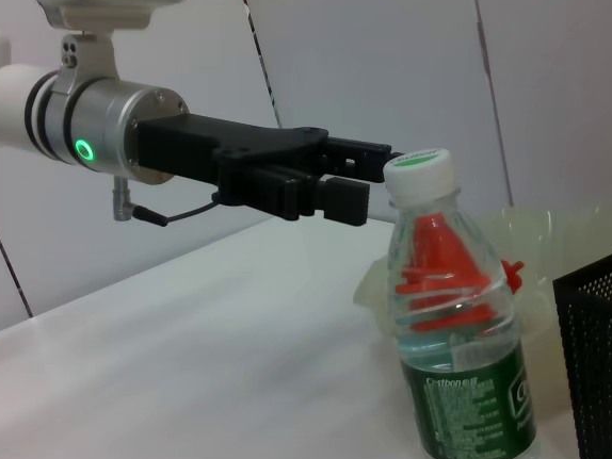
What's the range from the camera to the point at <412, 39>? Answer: The camera is 65.3 centimetres from the point at <412, 39>.
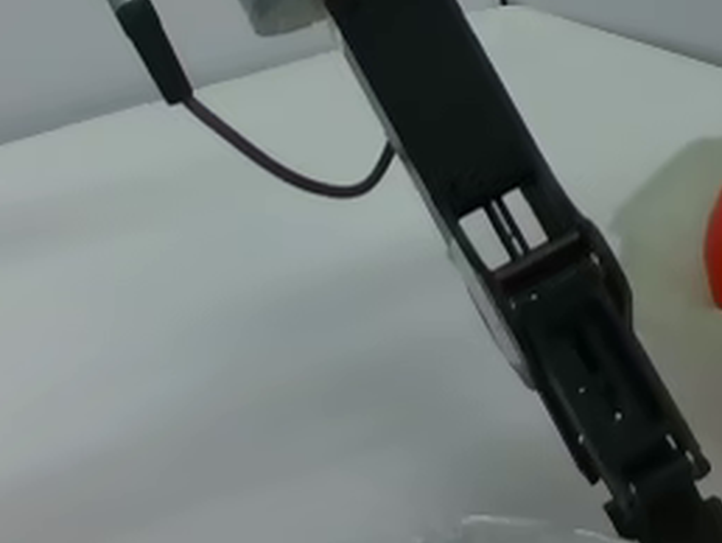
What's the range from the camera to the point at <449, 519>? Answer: The camera is 49.2 centimetres from the point at <449, 519>.
